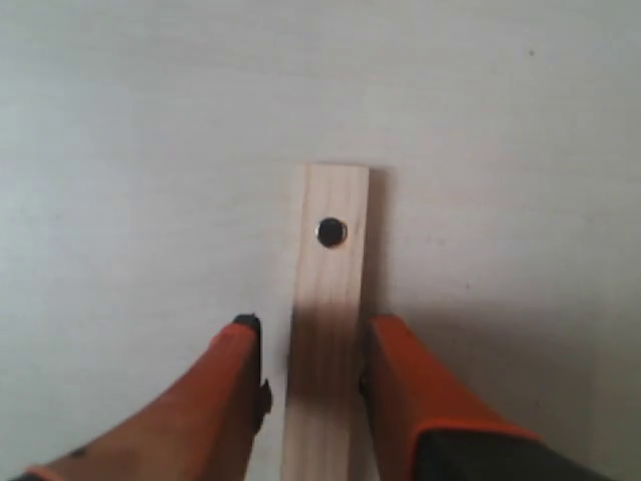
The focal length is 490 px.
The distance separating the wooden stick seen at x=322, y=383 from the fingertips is 0.008 m.
